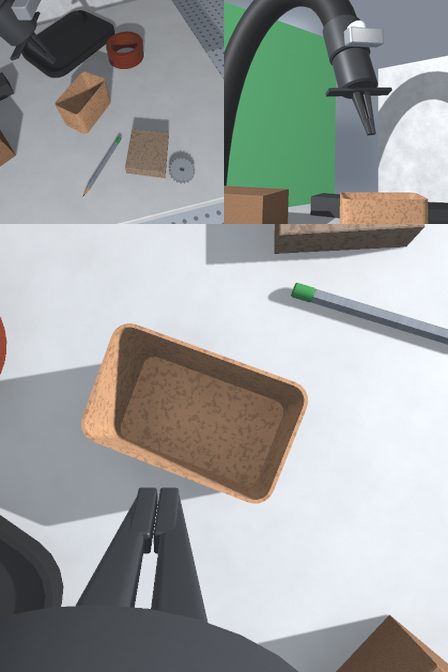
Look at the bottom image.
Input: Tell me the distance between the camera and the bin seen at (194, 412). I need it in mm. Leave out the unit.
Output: 289
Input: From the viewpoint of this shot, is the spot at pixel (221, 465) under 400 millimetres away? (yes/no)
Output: Yes.
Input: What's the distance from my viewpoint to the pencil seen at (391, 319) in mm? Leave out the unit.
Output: 282
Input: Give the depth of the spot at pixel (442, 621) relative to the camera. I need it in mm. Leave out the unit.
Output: 294
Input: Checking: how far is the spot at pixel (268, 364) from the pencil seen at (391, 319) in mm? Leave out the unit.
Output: 86
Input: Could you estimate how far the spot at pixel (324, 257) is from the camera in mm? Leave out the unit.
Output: 291
